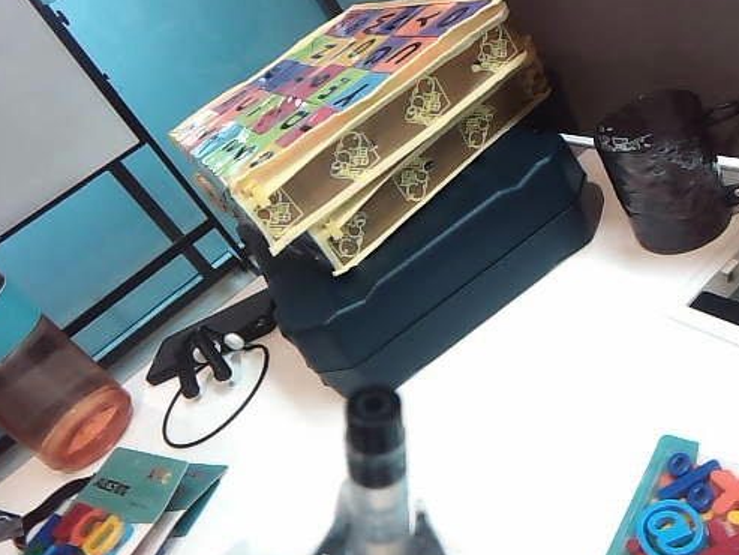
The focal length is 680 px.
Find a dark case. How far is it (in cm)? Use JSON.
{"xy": [522, 207], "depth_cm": 53.5}
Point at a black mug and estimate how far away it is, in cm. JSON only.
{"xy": [655, 146], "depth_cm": 47.2}
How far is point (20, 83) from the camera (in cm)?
207.4
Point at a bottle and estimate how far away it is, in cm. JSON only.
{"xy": [26, 375], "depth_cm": 64.0}
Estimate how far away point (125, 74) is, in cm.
275.8
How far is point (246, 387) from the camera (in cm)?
65.9
